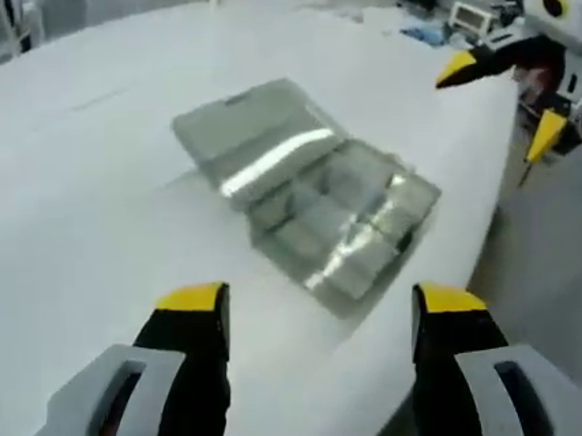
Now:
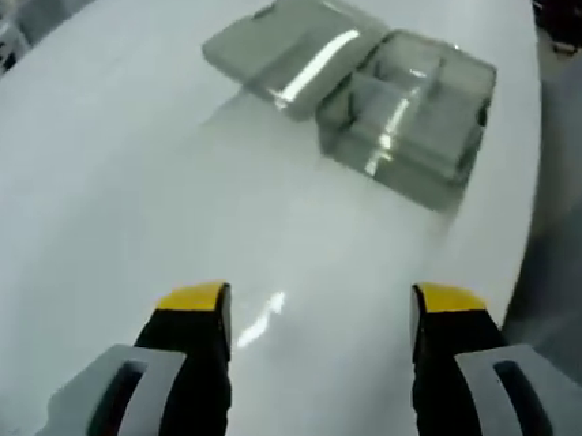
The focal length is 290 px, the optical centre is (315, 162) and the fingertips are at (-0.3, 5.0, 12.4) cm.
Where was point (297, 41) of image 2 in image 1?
[258, 134]
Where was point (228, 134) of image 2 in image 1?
[175, 206]
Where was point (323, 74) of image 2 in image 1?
[268, 173]
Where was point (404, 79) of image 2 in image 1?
[346, 190]
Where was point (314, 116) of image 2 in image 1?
[247, 213]
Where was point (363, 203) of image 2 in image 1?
[277, 302]
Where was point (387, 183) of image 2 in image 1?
[304, 286]
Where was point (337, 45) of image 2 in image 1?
[291, 146]
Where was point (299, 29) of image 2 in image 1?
[263, 122]
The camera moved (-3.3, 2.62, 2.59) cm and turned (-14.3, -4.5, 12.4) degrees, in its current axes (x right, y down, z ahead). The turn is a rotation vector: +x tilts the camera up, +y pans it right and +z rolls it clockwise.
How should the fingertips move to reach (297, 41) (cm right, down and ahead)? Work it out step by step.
Match in image 1: (258, 134)
Lens distortion: small
Without the rotation = (258, 134) rotated by (14.3, 4.5, -12.4) degrees = (266, 70)
Shift in x = 266 - 297 = -31 px
Pixels from centre = 266 - 315 = -49 px
Depth = (focal length * move right - pixels from centre * move ahead) / shift = (290 * (-3.3) - (-49) * 2.59) / (-31) = (-957 - (-126.91)) / (-31) = -830.09 / (-31) = 26.8 cm
Right of the camera: about -1.7 cm
Down from the camera: about -11.9 cm
Offset = (right, down, depth) - fingertips = (-1.7, -11.9, 26.8) - (-0.3, 5.0, 12.4) = (-1.4, -16.9, 14.4) cm
Would the fingertips close on that exact spot? no
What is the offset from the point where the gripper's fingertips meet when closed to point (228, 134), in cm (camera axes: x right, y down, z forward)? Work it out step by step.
Match in image 1: (175, 206)
Lens distortion: too large to triangulate
Estimated depth: about 26.1 cm
Right of the camera: about -8.1 cm
Down from the camera: about -2.6 cm
Offset = (right, down, depth) - fingertips = (-8.1, -2.6, 26.1) - (-0.3, 5.0, 12.4) = (-7.8, -7.6, 13.7) cm
Would the fingertips close on that exact spot? no
